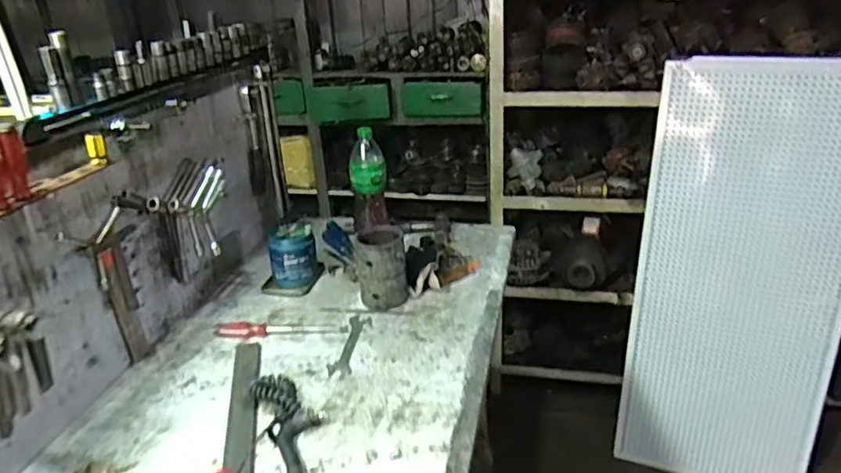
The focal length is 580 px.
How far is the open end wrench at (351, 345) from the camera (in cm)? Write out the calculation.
Edge pixels: (359, 314), (330, 377)
True size across the view ≈ 11.7 cm
Apparent size = sqrt((359 - 330)^2 + (377 - 314)^2) = 69 px
Depth = focal length * true size / apparent size = 580 * 11.7 / 69 = 98.3 cm
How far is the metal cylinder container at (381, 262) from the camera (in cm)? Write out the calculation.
Edge pixels: (377, 225), (385, 311)
True size across the view ≈ 16.1 cm
Apparent size = sqrt((385 - 377)^2 + (311 - 225)^2) = 86 px
Depth = focal length * true size / apparent size = 580 * 16.1 / 86 = 108.6 cm
